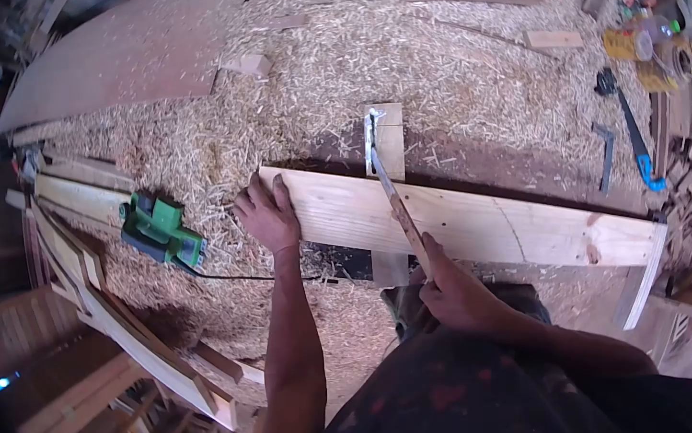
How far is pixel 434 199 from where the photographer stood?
55.2cm

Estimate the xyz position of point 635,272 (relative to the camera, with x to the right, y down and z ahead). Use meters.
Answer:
(0.912, 0.213, 0.585)

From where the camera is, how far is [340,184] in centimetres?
56.1

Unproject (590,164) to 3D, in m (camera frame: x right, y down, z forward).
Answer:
(0.655, -0.133, 0.582)

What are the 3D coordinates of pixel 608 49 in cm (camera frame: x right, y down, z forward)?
(72.1, -47.2, 47.4)

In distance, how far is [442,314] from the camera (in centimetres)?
31.3

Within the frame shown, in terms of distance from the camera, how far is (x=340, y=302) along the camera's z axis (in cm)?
119.5

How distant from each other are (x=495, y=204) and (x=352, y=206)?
29.2cm

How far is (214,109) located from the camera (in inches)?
22.10

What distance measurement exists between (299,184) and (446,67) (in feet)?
1.40

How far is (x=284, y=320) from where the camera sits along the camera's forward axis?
442 millimetres

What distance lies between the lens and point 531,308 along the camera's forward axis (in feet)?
1.81

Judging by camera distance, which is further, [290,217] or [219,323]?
[219,323]

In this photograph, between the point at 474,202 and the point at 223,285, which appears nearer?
the point at 474,202

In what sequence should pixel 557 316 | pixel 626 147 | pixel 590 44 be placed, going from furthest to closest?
pixel 557 316, pixel 626 147, pixel 590 44

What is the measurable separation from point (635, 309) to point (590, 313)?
1020 mm

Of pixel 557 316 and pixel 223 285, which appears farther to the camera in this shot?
pixel 557 316

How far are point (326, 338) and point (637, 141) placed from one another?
1459 millimetres

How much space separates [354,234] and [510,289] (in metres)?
0.44

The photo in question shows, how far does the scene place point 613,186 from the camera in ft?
1.90

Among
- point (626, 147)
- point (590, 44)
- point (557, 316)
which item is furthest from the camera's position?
point (557, 316)

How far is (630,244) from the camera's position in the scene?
52.3 cm

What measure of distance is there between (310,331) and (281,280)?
0.10 meters
